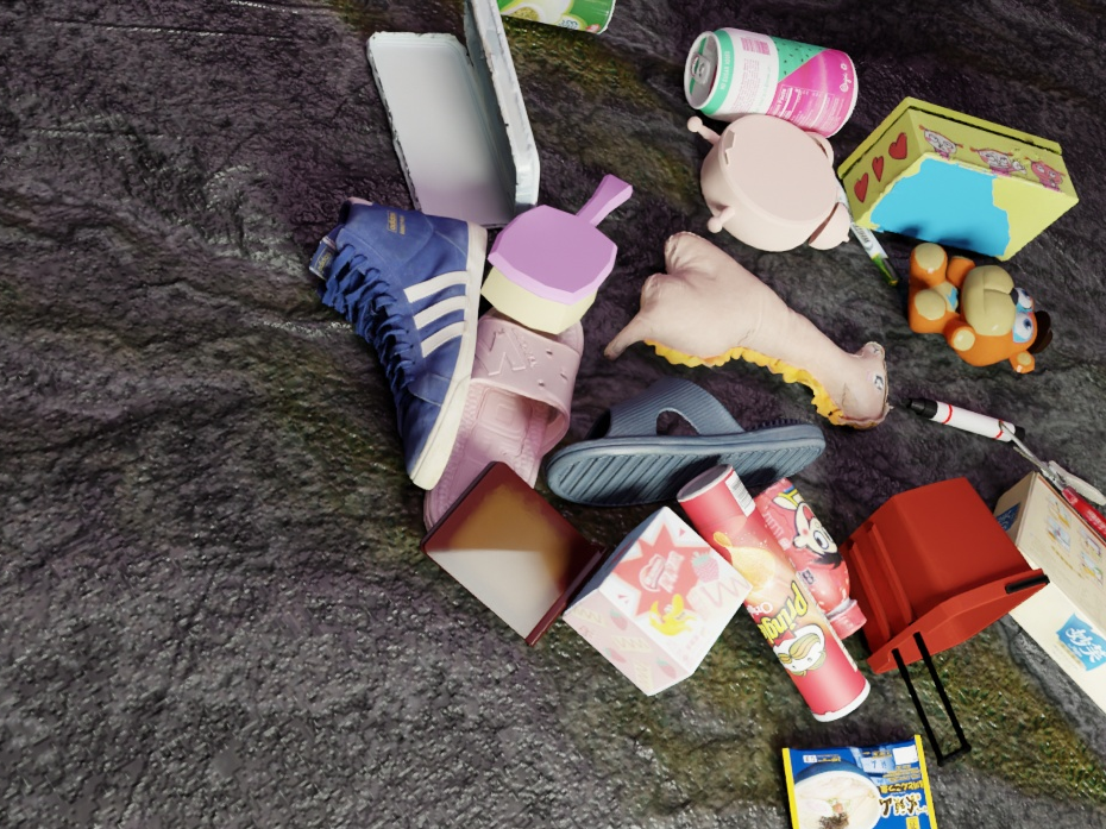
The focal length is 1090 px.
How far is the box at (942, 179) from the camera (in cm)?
114.1
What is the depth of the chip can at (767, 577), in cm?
86.3
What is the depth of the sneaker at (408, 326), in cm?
81.5
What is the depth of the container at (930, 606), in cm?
90.0
